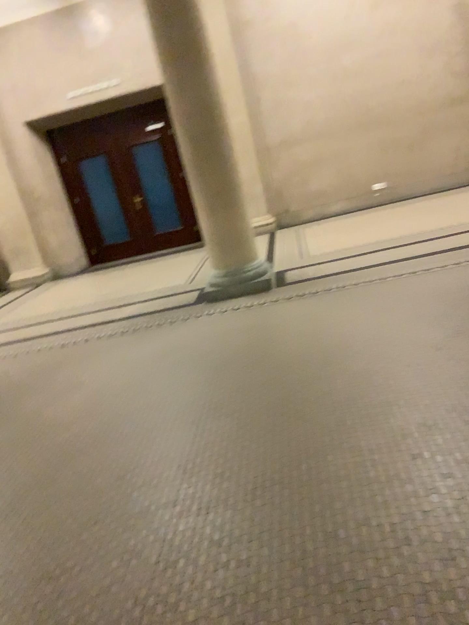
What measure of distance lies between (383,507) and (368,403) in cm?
81

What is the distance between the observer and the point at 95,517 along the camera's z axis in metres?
2.33

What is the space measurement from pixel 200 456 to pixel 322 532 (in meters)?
0.87

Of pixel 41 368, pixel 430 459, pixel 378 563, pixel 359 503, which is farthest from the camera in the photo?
pixel 41 368

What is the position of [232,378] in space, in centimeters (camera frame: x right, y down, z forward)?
(-1, 48, 345)

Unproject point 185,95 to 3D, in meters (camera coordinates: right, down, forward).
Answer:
(-0.45, -2.00, 4.95)

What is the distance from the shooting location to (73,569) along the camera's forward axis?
2.04 m

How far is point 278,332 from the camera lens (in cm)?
408

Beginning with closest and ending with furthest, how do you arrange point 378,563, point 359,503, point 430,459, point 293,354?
point 378,563 < point 359,503 < point 430,459 < point 293,354

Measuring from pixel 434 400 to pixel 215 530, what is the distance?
4.07ft

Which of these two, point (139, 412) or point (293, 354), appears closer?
point (139, 412)

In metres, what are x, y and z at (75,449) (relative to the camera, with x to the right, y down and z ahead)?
(-0.92, 0.83, 3.02)

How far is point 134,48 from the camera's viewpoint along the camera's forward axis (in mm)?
4949

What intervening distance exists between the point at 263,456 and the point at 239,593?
78 centimetres

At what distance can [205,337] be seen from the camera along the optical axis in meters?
4.42

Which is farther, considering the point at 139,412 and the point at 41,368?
the point at 41,368

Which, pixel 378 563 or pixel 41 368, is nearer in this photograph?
pixel 378 563

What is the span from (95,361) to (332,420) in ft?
8.47

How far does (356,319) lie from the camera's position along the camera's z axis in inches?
152

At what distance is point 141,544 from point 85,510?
46 cm

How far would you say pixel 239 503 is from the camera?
217cm

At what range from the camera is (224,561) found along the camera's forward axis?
6.15ft

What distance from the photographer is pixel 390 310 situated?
387cm
